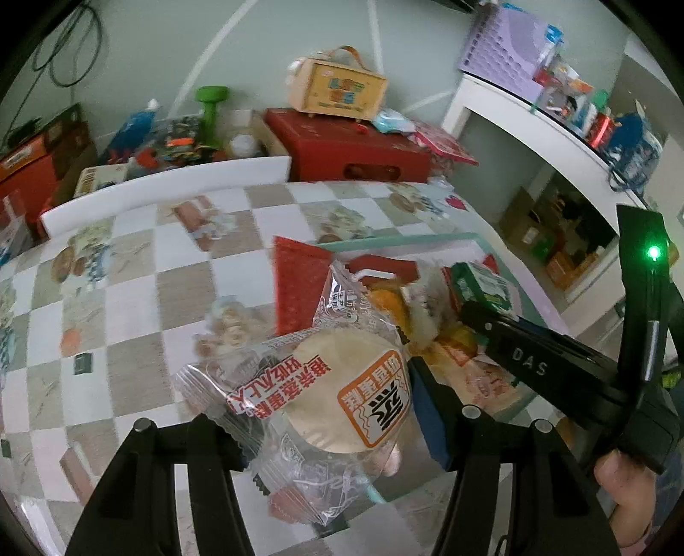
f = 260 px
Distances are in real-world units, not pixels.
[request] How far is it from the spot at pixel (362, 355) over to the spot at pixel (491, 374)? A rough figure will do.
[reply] The segment joining the spot at pixel (362, 355) and the spot at pixel (491, 374) has a length of 6 inches.
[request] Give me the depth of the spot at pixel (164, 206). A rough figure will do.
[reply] Measured from the camera, the spot at pixel (164, 206) is 10 inches away.
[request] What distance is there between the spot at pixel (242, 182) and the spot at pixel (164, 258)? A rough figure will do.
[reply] From the spot at pixel (242, 182) to the spot at pixel (164, 258) it is 7 inches.
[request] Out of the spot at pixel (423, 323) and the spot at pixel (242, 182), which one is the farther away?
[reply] Of the spot at pixel (423, 323) and the spot at pixel (242, 182), the one farther from the camera is the spot at pixel (242, 182).
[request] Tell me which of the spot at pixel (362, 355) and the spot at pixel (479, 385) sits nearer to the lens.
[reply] From the camera's viewpoint, the closer of the spot at pixel (362, 355) and the spot at pixel (479, 385) is the spot at pixel (362, 355).
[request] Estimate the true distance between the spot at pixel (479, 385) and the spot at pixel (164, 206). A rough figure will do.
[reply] The distance separating the spot at pixel (479, 385) and the spot at pixel (164, 206) is roughly 15 inches.
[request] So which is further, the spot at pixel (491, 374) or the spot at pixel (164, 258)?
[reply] Between the spot at pixel (491, 374) and the spot at pixel (164, 258), the one lying at greater depth is the spot at pixel (164, 258).
